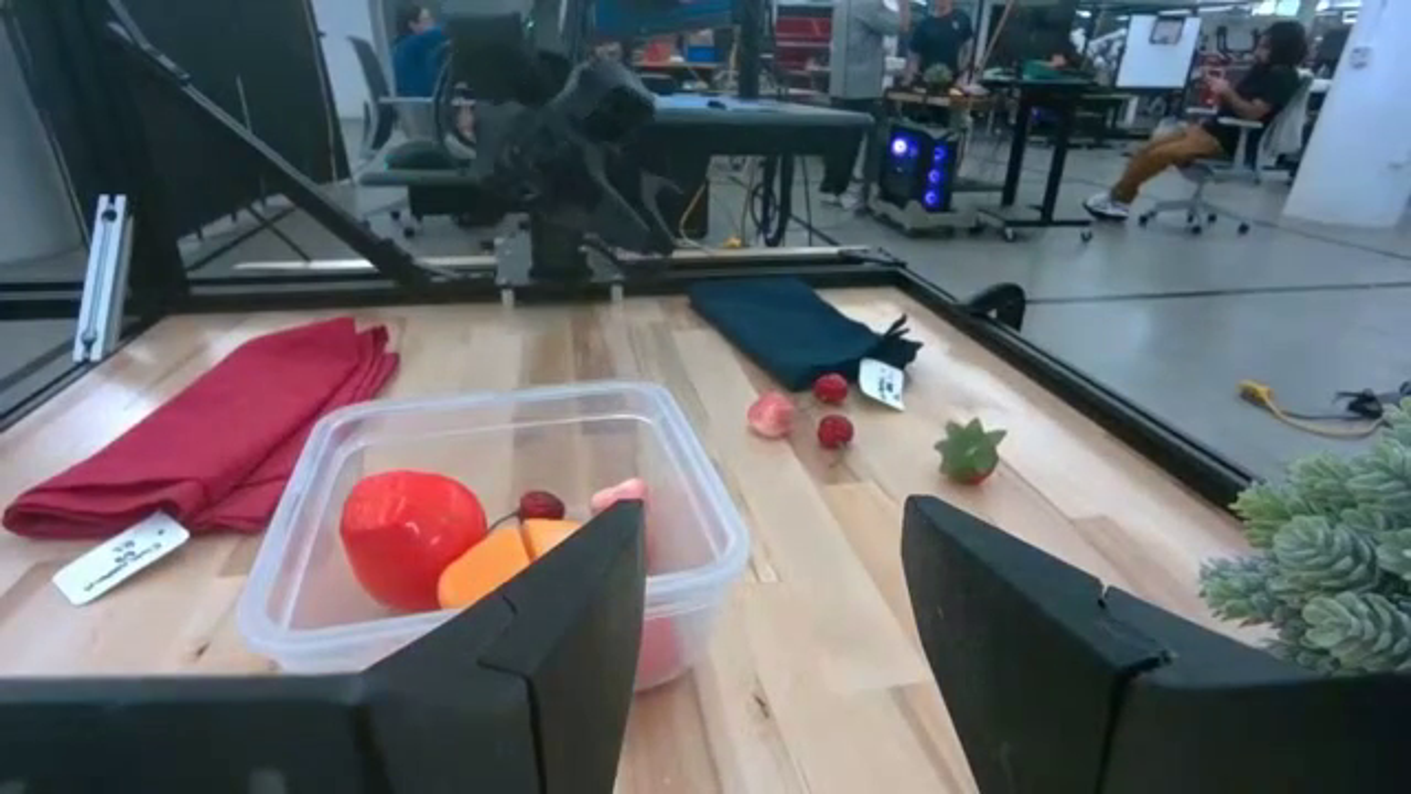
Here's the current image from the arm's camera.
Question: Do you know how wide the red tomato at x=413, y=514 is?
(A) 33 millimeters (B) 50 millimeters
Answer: B

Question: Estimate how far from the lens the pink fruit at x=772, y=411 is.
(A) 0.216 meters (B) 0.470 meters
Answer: B

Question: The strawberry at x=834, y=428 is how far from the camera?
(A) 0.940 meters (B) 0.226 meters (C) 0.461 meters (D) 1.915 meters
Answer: C

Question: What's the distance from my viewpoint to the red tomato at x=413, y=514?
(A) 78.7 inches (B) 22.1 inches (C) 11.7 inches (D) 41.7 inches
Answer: C

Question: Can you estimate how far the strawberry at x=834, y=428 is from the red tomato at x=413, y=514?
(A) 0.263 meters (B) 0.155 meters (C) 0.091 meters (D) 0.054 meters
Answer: A

